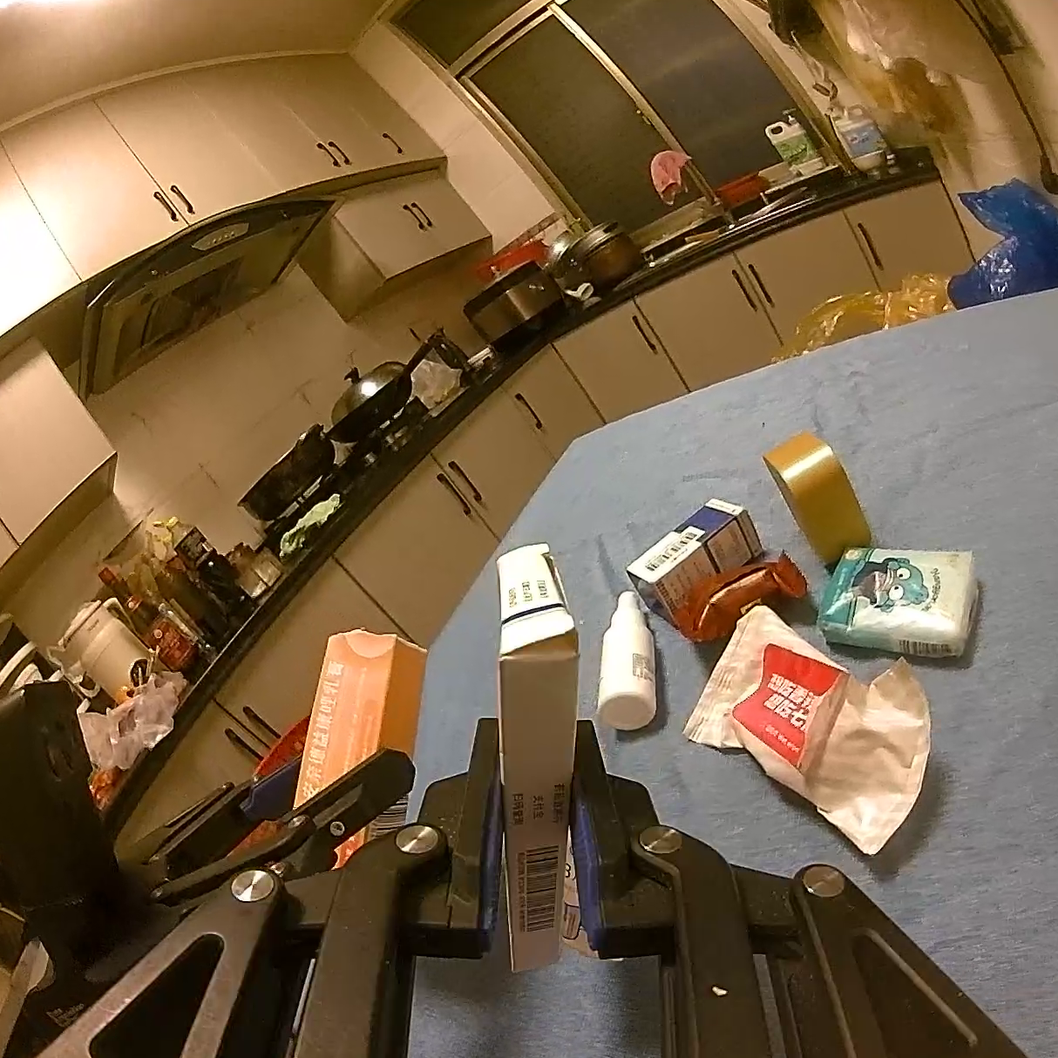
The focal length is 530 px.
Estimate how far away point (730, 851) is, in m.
0.19
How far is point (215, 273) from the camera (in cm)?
109.8
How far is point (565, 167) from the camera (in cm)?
169.4
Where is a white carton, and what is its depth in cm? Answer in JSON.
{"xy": [539, 648], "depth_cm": 8.6}
